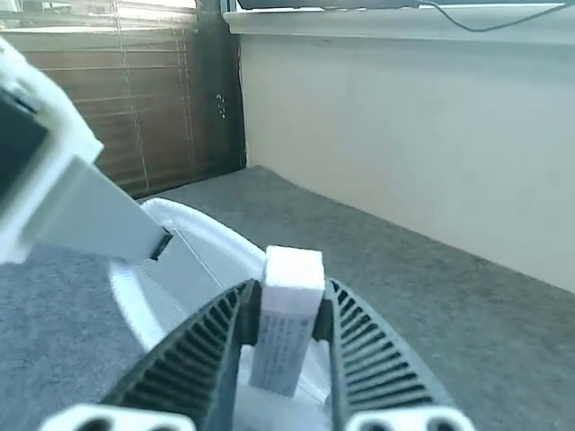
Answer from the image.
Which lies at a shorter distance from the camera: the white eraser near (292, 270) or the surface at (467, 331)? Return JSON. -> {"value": "white eraser near (292, 270)"}
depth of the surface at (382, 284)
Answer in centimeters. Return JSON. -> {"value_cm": 45.7}
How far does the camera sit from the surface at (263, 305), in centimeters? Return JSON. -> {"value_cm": 11.8}
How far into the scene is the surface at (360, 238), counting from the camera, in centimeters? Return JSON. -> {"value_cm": 54.1}
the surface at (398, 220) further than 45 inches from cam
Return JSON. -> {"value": false}
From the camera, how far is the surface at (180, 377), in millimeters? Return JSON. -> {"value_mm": 86}
